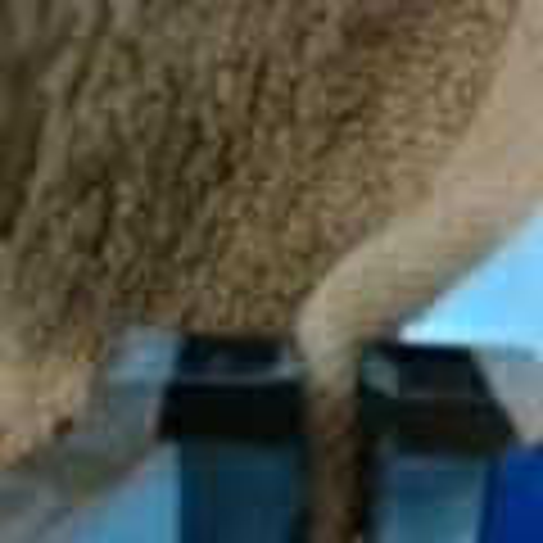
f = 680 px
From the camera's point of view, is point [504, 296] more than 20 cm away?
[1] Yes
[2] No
[2]

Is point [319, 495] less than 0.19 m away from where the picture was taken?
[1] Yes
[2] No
[1]

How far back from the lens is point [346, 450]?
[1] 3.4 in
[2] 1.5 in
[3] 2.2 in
[1]

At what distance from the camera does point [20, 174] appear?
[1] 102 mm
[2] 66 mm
[1]

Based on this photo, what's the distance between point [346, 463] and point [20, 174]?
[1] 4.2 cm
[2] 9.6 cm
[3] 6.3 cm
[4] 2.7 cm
[3]

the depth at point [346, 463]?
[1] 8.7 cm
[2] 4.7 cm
[1]

